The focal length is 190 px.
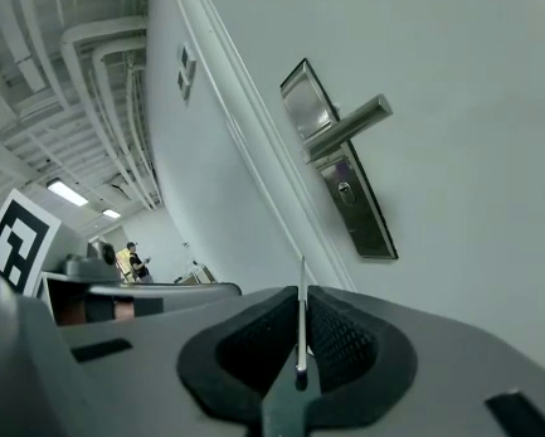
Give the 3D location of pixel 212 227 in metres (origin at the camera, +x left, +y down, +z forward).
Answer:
(0.375, 0.057, 1.184)

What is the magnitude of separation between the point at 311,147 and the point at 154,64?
1.203 m

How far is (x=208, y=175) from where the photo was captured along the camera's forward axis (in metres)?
0.767

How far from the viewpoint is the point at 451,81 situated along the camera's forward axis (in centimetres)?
10.2

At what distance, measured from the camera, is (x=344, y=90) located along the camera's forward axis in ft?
0.643

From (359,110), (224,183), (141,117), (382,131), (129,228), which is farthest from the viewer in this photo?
(129,228)

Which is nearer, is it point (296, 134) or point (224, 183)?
point (296, 134)

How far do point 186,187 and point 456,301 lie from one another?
1.397m

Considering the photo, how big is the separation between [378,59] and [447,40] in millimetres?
77

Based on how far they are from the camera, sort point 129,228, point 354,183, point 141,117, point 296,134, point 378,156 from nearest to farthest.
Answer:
point 378,156 < point 354,183 < point 296,134 < point 141,117 < point 129,228

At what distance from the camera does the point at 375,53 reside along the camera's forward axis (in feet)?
0.466

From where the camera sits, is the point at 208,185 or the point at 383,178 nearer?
the point at 383,178

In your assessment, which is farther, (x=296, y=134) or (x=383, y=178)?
(x=296, y=134)

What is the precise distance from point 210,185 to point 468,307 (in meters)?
0.869

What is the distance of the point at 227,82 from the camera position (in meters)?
0.347

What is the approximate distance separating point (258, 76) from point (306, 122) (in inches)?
5.76

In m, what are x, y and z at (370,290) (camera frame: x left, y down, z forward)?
(-0.189, 0.148, 0.338)

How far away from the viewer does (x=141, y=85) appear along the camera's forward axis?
129.6cm

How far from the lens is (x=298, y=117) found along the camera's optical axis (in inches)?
10.41

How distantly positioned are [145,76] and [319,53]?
5.208ft

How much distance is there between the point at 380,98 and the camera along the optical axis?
0.126 metres

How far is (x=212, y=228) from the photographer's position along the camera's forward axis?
47.04 inches

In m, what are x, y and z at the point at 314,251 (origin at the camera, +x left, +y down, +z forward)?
(-0.088, 0.072, 0.404)
